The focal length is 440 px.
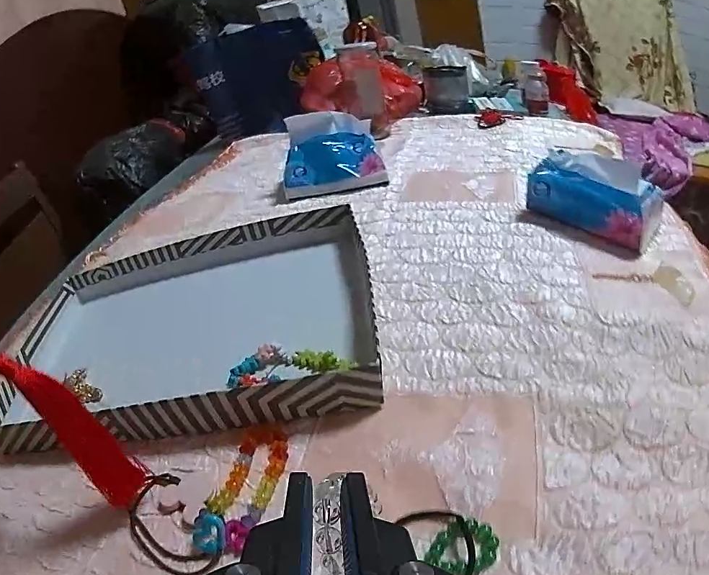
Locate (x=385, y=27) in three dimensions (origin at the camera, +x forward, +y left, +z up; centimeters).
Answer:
(170.1, -15.7, 114.5)

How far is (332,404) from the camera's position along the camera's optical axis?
0.260 meters

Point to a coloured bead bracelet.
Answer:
[282,359]

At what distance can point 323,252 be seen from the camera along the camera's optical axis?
16.91 inches

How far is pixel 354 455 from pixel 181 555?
0.115 metres

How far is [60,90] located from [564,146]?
1.292 metres

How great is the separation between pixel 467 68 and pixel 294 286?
647 millimetres

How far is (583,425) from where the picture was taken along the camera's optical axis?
230mm

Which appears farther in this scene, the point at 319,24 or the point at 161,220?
the point at 319,24

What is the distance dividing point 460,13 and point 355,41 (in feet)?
6.364

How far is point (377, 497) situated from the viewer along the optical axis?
21.4 cm

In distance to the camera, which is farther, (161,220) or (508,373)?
(161,220)

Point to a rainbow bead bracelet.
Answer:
[247, 489]

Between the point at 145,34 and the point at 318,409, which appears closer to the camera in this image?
the point at 318,409

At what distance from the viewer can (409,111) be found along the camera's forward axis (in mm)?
832

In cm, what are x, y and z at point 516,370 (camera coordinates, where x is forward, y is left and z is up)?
(27.4, -10.6, -5.0)

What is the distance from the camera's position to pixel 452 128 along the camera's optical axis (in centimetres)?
74.0

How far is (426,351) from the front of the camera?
0.302 m

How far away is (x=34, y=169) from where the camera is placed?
0.943 meters
